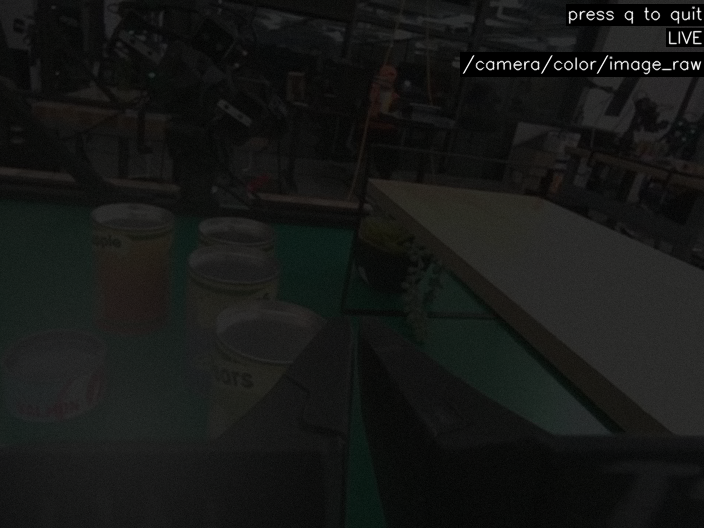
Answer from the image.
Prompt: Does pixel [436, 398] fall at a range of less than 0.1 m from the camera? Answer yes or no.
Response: yes

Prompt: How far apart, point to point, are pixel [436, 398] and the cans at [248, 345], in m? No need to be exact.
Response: 0.2

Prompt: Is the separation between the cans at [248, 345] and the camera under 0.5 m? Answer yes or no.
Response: yes

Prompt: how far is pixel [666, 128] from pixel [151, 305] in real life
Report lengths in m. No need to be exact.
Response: 3.9

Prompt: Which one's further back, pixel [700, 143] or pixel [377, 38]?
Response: pixel [377, 38]

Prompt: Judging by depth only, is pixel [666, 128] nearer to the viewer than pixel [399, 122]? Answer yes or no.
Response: yes

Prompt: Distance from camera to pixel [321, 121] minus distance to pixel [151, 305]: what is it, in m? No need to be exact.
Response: 4.1

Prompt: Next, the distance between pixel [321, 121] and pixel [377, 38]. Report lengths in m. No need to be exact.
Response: 1.0

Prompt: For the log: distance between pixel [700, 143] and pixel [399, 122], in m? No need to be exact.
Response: 2.2

